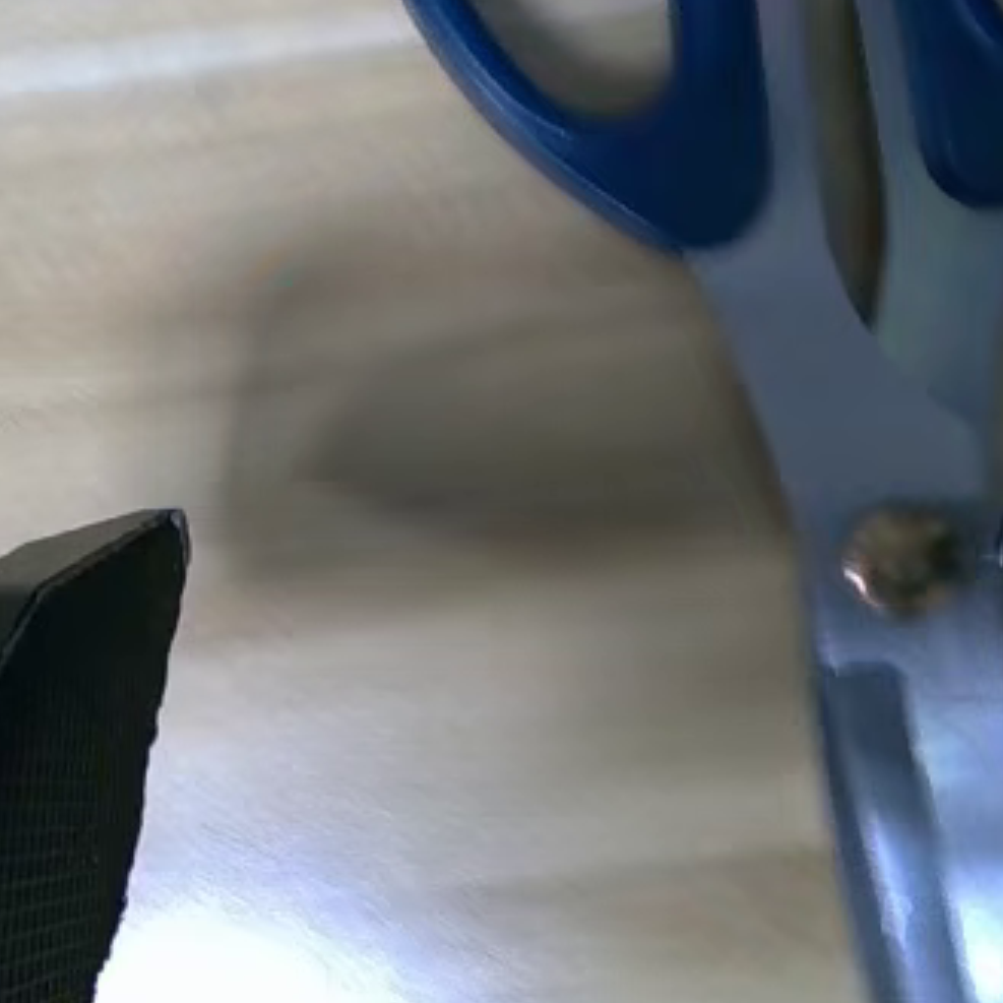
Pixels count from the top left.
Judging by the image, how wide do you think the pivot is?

10 mm

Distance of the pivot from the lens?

105 mm

